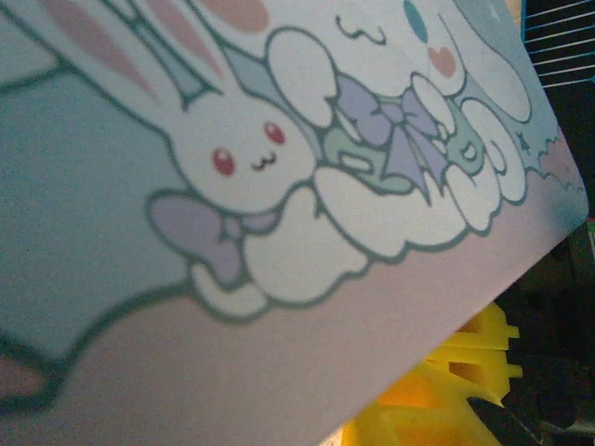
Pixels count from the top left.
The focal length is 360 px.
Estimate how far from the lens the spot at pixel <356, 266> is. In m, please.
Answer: Roughly 0.037 meters from the viewpoint.
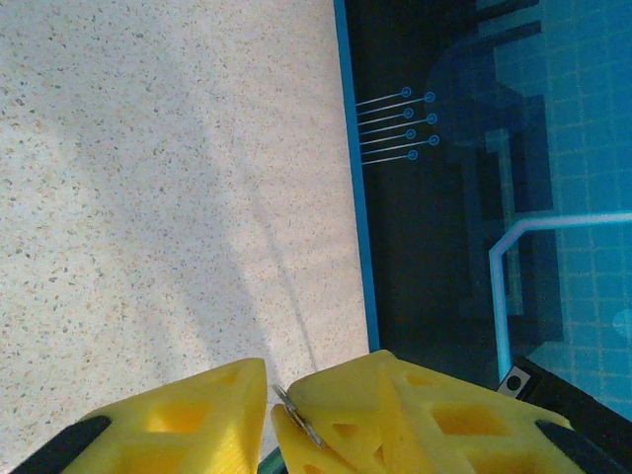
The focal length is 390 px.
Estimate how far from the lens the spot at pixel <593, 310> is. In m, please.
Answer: Roughly 0.564 meters from the viewpoint.
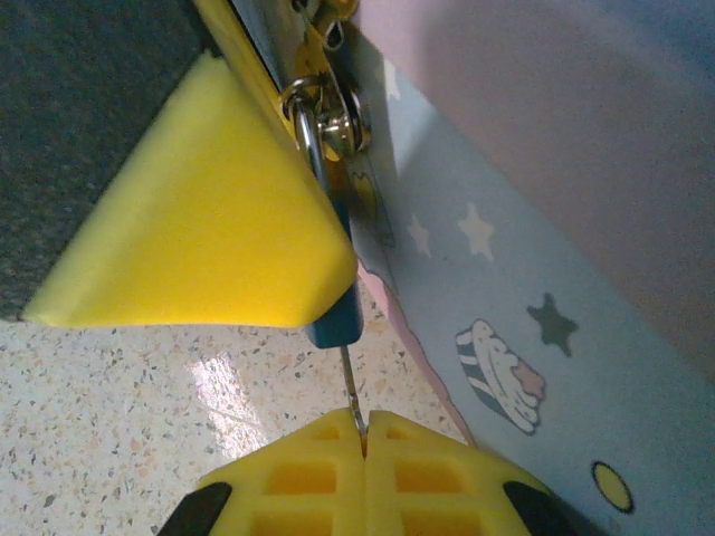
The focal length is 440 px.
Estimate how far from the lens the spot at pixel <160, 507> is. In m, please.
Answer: Roughly 0.155 meters from the viewpoint.
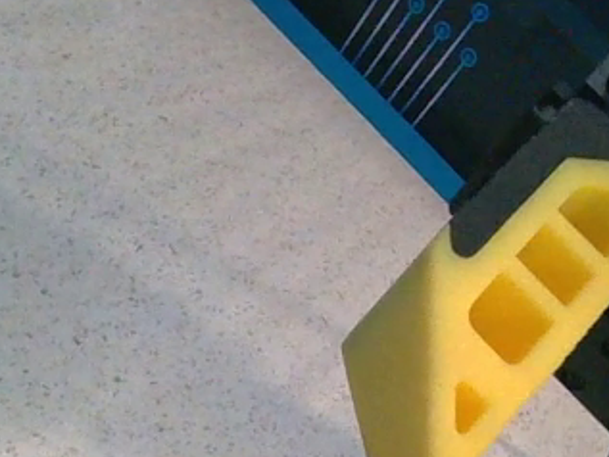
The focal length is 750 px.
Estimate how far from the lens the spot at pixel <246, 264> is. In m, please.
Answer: Roughly 0.546 meters from the viewpoint.
